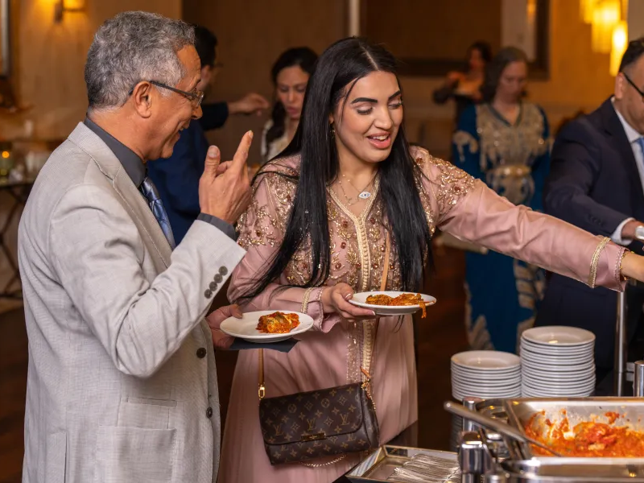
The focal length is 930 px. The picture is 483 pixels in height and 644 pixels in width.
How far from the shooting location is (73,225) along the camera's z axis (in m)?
1.39

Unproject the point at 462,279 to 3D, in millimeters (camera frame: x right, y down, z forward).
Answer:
(1144, 311, 7546)

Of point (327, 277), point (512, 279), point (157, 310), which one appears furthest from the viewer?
point (512, 279)

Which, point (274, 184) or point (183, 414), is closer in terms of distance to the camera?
point (183, 414)

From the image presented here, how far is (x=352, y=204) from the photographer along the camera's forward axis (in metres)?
2.20

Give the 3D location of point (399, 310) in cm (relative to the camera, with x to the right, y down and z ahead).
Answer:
(16, 14, 187)

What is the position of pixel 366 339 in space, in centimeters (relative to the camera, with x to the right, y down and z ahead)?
(11, 23, 218)

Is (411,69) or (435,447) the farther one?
(411,69)

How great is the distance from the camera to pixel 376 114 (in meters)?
2.09

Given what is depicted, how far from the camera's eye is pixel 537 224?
7.16 ft

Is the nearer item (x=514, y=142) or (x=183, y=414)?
(x=183, y=414)

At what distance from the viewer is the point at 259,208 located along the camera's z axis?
216cm

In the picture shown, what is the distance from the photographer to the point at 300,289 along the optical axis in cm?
210

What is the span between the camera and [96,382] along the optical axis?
1491mm

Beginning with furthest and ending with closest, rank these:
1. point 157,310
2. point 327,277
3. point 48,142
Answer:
point 48,142, point 327,277, point 157,310

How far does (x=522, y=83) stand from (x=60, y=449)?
12.9ft

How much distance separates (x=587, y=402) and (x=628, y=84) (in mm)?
1582

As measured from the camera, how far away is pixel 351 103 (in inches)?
82.7

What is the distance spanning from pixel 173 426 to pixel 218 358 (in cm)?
393

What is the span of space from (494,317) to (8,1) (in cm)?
404

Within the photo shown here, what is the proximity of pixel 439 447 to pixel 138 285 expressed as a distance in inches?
43.9

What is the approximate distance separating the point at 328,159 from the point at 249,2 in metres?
8.62

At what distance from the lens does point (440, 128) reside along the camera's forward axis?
12006mm
